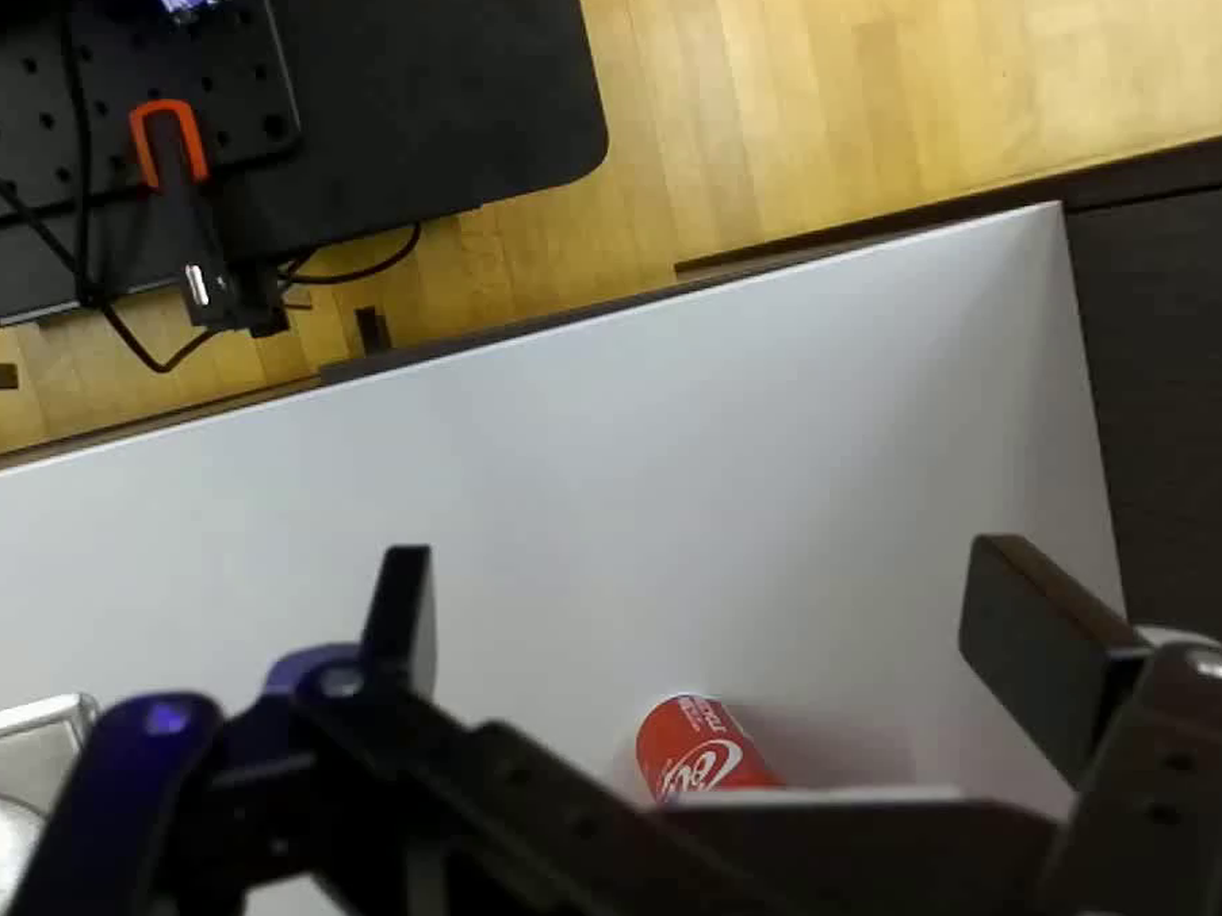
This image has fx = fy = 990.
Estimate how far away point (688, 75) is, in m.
1.40
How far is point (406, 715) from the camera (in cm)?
10.9
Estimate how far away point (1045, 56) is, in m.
1.44
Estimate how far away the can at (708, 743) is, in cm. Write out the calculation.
Real span ≈ 5.4 cm
Endpoints: (636, 752), (749, 738)
Span in the image = sqrt((749 - 636)^2 + (752 - 738)^2) = 114 px
Depth = focal length * real span / span in the image = 990 * 5.4 / 114 = 46.9 cm
